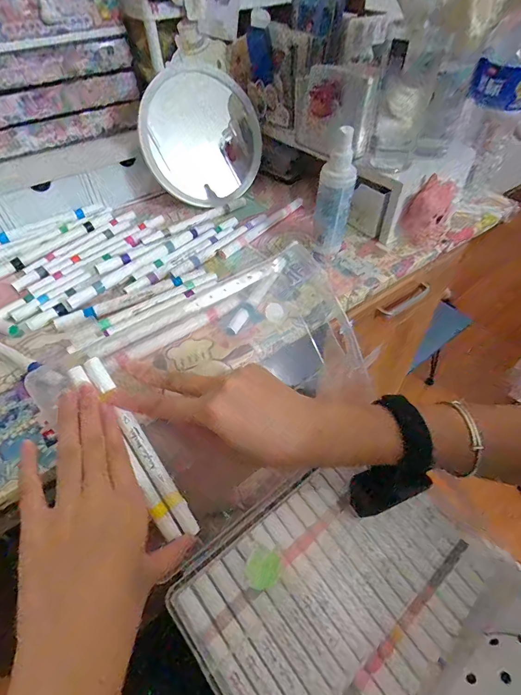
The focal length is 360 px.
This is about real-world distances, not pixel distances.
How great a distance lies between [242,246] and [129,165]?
0.21 m

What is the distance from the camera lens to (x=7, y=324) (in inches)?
14.47

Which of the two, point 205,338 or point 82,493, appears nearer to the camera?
point 82,493

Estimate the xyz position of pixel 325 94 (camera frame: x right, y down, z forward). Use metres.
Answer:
(0.074, -0.289, 0.416)

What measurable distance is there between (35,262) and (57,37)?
0.26 meters

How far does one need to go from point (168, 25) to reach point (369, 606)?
653 millimetres

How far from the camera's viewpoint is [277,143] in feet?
1.78

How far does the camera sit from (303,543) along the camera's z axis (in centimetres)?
31.6

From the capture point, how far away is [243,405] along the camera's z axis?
0.836 ft

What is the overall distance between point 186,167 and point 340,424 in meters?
0.42

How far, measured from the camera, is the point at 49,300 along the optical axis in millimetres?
386

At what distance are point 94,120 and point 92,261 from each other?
0.713ft

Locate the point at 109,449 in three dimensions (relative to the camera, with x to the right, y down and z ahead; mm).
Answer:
(-106, 72, 256)

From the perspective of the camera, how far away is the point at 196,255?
43.6 centimetres

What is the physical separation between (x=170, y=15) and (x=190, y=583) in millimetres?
600

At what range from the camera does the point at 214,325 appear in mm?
367

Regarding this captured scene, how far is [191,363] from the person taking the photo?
0.34 metres

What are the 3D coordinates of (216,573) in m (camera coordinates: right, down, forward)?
(-0.036, 0.183, 0.294)

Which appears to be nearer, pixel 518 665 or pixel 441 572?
pixel 518 665

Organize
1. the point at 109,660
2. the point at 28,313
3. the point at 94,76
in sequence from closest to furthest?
the point at 109,660, the point at 28,313, the point at 94,76

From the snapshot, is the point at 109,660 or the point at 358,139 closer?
the point at 109,660

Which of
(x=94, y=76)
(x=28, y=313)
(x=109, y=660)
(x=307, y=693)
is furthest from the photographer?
(x=94, y=76)

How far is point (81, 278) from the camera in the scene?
0.41 meters
